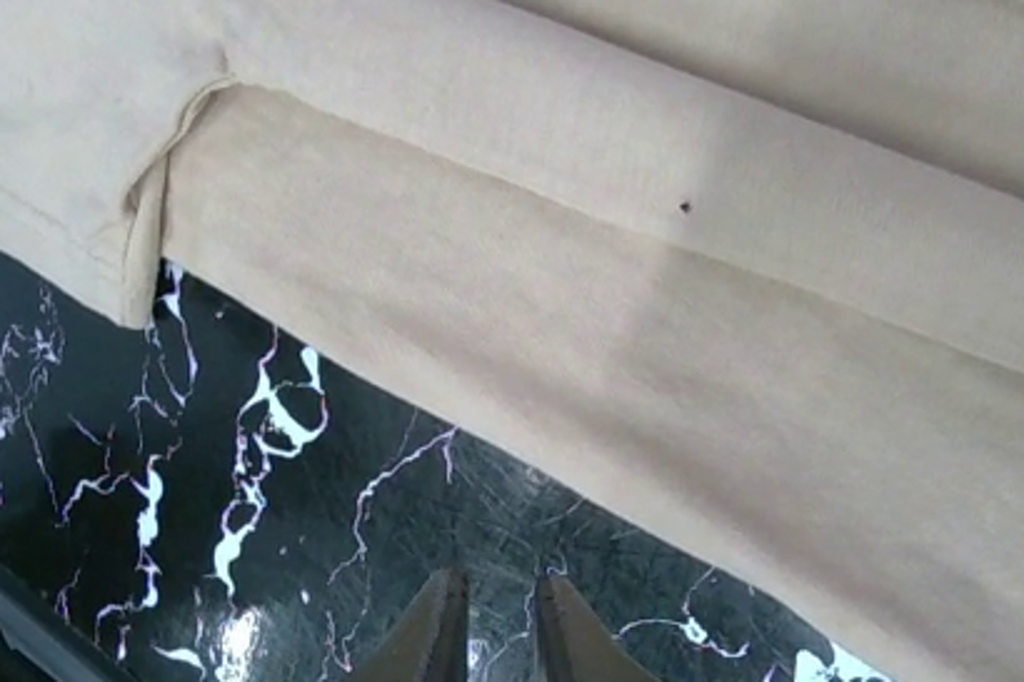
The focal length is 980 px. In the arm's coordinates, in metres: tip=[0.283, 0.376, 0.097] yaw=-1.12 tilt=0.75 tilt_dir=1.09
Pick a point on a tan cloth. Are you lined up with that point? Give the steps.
Tan cloth: pixel (545, 188)
Going straight down, the gripper lands at: (675, 466)
Offset right in the picture ≈ -0.029 m
Offset up in the picture ≈ 0.059 m
Picture right, in the arm's axes = (cos(yaw), sin(yaw)) = (cos(-1.12), sin(-1.12)) = (0.436, -0.900)
Picture up, in the arm's axes = (-sin(yaw), cos(yaw)) = (0.900, 0.436)
Move = offset right × picture right + offset up × picture up = -0.029 × (0.436, -0.900) + 0.059 × (0.900, 0.436) = (0.040, 0.052) m
Goal = tip + move = (0.283, 0.376) + (0.040, 0.052) = (0.323, 0.428) m
Distance to move = √(0.040² + 0.052²) = 0.066 m
Lined up (within 0.02 m)? 0.066 ≥ 0.02, so no
